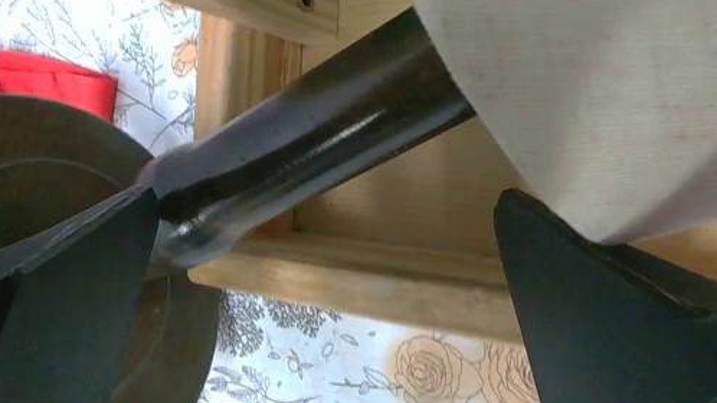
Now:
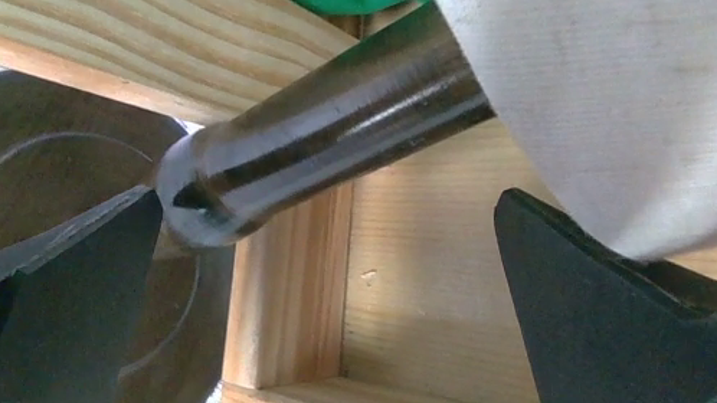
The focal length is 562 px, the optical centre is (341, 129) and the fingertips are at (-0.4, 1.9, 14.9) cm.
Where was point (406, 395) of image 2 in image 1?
[355, 241]
